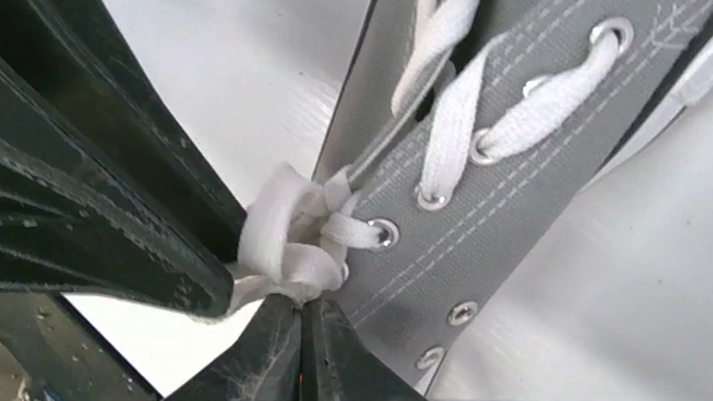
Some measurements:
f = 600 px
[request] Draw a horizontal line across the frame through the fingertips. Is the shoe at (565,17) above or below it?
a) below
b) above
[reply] b) above
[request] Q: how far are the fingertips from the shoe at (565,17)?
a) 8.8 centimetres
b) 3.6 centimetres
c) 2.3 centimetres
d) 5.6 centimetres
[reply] a) 8.8 centimetres
